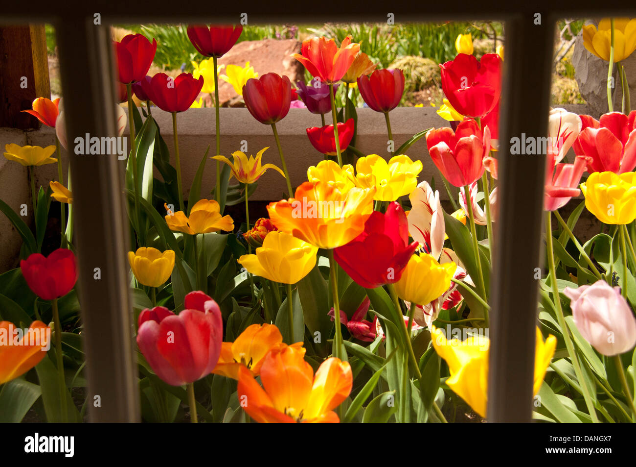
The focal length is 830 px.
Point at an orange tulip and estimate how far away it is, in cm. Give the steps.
Location: (295, 388)
Endpoints: (238, 391), (352, 383)
Size in the image = sqrt((352 - 238)^2 + (391 - 383)^2) = 114 px
True size ≈ 8.5 cm
Depth = focal length * true size / size in the image = 830 * 8.5 / 114 = 61.9 cm
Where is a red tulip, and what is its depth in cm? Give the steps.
Location: (182, 339)
Endpoints: (152, 369), (217, 305)
Size in the image = sqrt((217 - 152)^2 + (369 - 305)^2) = 91 px
True size ≈ 6.6 cm
Depth = focal length * true size / size in the image = 830 * 6.6 / 91 = 60.2 cm
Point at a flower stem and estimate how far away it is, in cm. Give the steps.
Location: (563, 318)
Endpoints: (546, 212), (593, 421)
Size in the image = sqrt((593 - 546)^2 + (421 - 212)^2) = 214 px
True size ≈ 19.9 cm
Depth = focal length * true size / size in the image = 830 * 19.9 / 214 = 77.2 cm
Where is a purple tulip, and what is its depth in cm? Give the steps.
Location: (315, 95)
Endpoints: (299, 81), (330, 110)
Size in the image = sqrt((330 - 299)^2 + (110 - 81)^2) = 42 px
True size ≈ 6.1 cm
Depth = focal length * true size / size in the image = 830 * 6.1 / 42 = 120.5 cm
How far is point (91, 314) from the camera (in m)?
0.455
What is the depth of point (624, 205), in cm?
80.7
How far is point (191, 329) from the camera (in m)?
0.595
